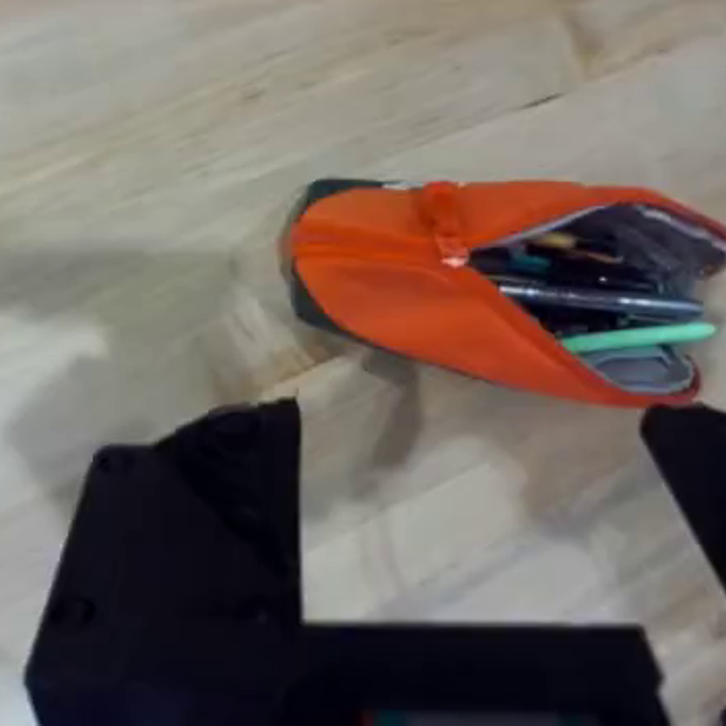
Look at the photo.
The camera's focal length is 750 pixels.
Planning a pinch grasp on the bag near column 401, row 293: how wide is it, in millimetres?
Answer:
Approx. 94 mm.
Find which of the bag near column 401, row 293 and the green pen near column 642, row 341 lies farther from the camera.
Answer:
The green pen.
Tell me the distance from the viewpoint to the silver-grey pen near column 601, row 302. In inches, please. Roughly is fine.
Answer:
Approx. 16 in.
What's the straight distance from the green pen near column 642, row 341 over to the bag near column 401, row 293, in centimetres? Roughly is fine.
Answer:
Approx. 15 cm.
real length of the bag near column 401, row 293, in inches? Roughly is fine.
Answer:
Approx. 9 in.
